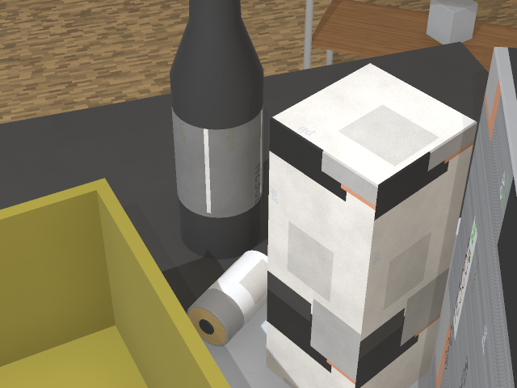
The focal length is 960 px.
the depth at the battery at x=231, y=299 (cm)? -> approximately 60.6 centimetres
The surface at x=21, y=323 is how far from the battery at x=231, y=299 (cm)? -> approximately 13.0 centimetres
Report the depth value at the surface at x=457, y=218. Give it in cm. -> approximately 51.7 centimetres
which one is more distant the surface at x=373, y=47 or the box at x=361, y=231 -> the surface at x=373, y=47
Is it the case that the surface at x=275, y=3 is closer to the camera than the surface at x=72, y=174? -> no
